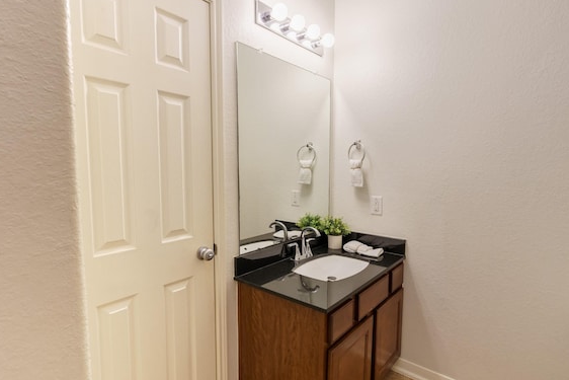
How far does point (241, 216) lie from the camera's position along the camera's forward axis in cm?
166

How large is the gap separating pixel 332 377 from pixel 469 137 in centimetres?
142

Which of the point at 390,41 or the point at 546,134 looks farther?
the point at 390,41

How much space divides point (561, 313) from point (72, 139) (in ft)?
6.82

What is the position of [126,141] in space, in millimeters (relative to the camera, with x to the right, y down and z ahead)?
(-604, -185, 1223)

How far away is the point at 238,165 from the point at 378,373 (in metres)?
1.40

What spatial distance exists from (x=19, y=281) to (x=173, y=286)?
1.02 m

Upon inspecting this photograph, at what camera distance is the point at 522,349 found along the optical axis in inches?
63.4

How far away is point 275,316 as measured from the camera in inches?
58.2

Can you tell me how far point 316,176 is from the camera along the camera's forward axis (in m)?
2.19

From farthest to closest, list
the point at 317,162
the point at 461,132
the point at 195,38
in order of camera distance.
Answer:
the point at 317,162 > the point at 461,132 > the point at 195,38

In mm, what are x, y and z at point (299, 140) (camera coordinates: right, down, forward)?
(99, -327, 2074)

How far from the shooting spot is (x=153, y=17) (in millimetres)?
1272

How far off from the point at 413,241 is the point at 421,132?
0.68 m

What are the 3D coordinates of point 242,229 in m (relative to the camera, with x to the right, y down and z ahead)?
(-0.22, 0.21, 1.66)

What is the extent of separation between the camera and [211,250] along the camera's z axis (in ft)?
4.98

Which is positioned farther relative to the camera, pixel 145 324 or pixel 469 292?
pixel 469 292

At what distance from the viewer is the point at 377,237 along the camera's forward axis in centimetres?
207

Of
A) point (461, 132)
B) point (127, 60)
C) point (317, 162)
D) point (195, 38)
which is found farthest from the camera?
point (317, 162)

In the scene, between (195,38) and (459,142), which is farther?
(459,142)

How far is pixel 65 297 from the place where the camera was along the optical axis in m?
0.49

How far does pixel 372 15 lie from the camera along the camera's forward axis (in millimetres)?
2020

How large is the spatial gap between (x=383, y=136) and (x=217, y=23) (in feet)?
3.85
